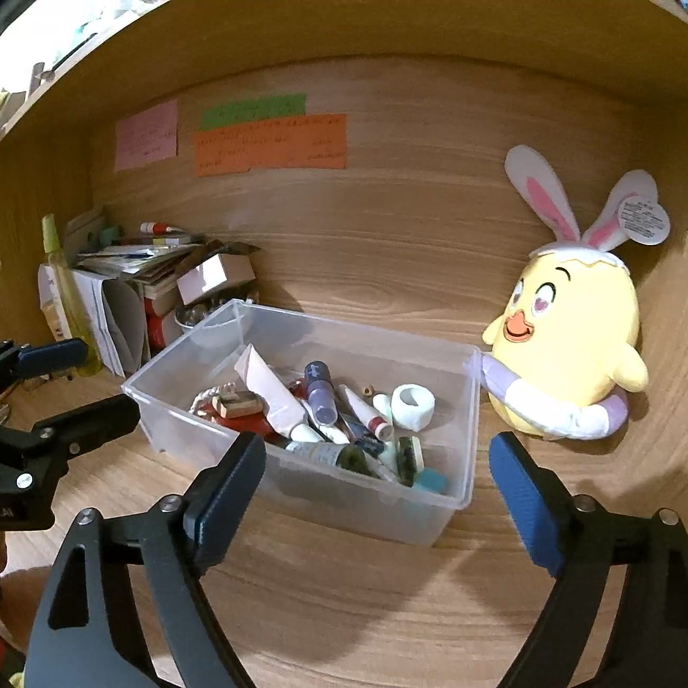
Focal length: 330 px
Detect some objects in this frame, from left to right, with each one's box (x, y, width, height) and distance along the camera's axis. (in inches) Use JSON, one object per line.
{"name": "pink sticky note", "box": [115, 99, 63, 72], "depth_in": 12.1}
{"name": "clear plastic bin", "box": [122, 301, 359, 245], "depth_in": 12.5}
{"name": "small white box", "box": [177, 254, 78, 51], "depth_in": 12.9}
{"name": "orange sticky note", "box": [195, 114, 151, 63], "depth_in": 11.9}
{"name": "green sticky note", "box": [201, 93, 105, 38], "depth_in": 11.5}
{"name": "white tube", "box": [234, 344, 72, 93], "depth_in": 10.7}
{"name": "purple bottle", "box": [304, 360, 35, 66], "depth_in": 10.5}
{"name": "white tube", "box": [338, 385, 56, 57], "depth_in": 10.5}
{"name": "white tape roll", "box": [391, 384, 45, 48], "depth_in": 11.1}
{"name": "yellow plush toy", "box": [482, 146, 187, 293], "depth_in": 8.6}

